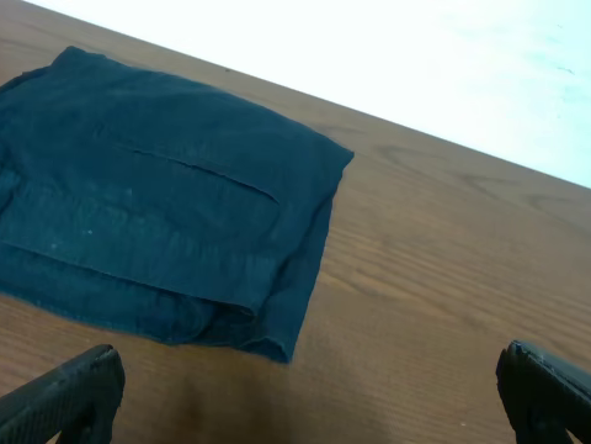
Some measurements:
From where this photo was taken, how far away is the spot at pixel 6,41, in centimeters?
Answer: 45.8 cm
Work out how far the spot at pixel 463,322 is from the camera's viewpoint. Answer in centimeters.
Answer: 30.3 cm
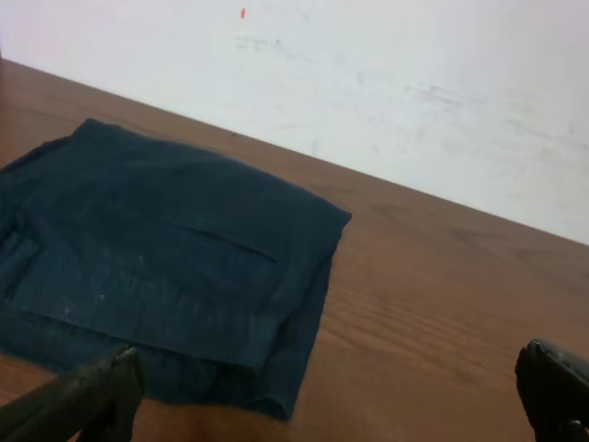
From where this photo was taken, how far away is the spot at pixel 166,262, in centimeters?
Answer: 28.9 cm
Work out how far the spot at pixel 435,21 is from the camera's viewpoint. Answer in centimeters.
Answer: 47.3 cm
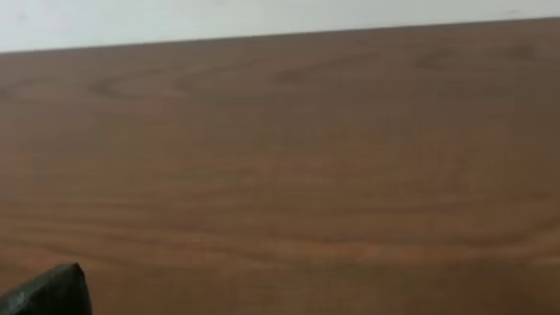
From where this photo was taken, how far away is the spot at pixel 242,288, in centimeters?
Answer: 32.7 cm
Work out how far the spot at pixel 188,11 is from the camera's viewpoint. Answer in centimeters.
Answer: 61.2 cm
